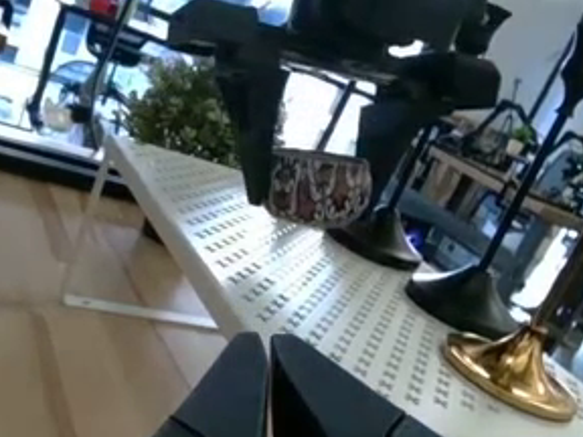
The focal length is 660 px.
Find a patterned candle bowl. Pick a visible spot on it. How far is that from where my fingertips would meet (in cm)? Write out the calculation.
Where the fingertips would meet: at (280, 375), depth: about 10.9 cm
Patterned candle bowl: at (322, 183), depth: about 32.7 cm
Forward = object depth - fingertip depth = 32.7 - 10.9 = 21.8 cm
Right of the fingertips: about 4.2 cm
Down from the fingertips: about -5.8 cm
Distance = sqrt(forward^2 + right^2 + down^2) = sqrt(21.8^2 + 4.2^2 + (-5.8)^2) = 22.9 cm
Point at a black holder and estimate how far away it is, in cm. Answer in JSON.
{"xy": [456, 294], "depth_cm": 36.9}
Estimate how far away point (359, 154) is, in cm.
37.8
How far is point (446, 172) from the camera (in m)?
2.796
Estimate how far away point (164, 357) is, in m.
0.492
